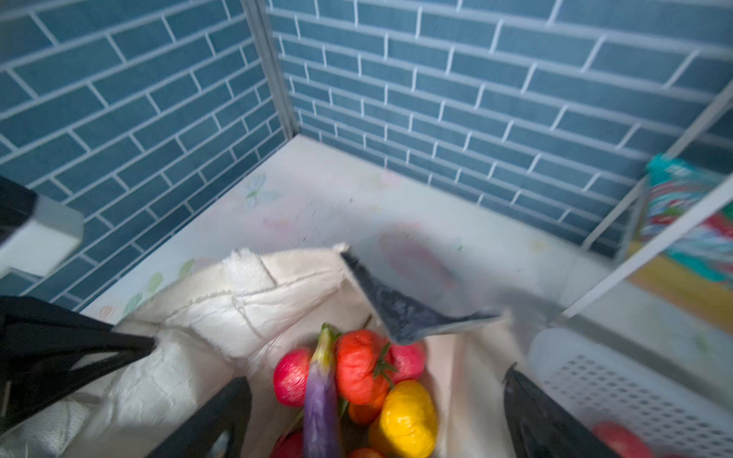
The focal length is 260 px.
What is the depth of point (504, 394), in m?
0.09
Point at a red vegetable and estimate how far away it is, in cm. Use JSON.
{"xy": [291, 369], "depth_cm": 27.1}
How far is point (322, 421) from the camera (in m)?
0.23
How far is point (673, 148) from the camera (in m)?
0.35
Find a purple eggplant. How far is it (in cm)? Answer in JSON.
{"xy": [322, 425], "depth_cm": 22.3}
